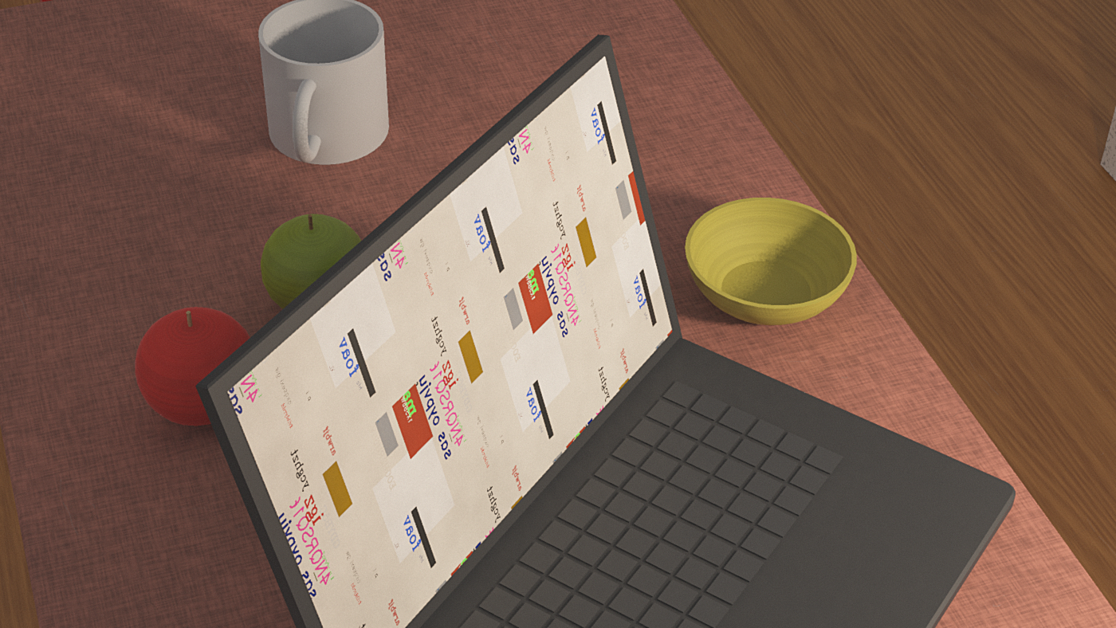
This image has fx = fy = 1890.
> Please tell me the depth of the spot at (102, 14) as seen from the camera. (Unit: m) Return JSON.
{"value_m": 1.4}
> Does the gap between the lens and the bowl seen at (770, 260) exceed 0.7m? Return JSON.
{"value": true}
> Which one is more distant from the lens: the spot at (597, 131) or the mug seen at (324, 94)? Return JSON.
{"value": "mug seen at (324, 94)"}
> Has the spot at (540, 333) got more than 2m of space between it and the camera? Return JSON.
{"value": false}
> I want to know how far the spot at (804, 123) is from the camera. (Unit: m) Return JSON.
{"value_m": 2.7}
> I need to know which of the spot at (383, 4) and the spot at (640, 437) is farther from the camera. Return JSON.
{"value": "spot at (383, 4)"}
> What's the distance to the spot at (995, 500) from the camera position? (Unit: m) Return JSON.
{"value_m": 1.1}
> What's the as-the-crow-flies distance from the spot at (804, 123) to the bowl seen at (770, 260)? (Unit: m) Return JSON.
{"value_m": 1.5}
